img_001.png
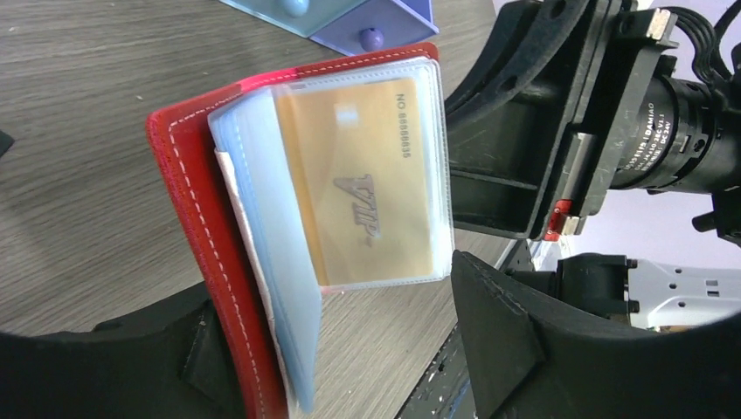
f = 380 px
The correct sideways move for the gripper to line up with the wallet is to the left.
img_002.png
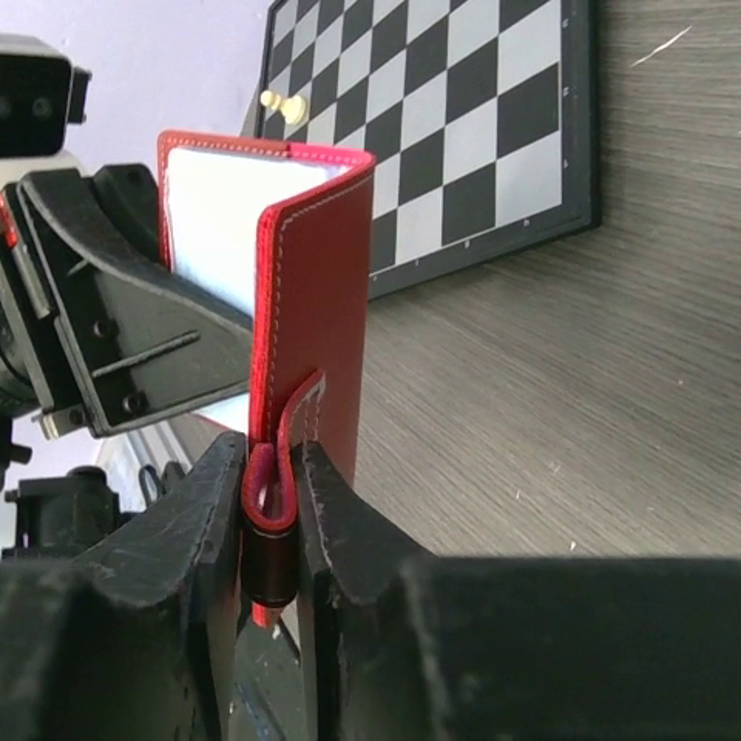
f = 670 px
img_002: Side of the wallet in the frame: left.
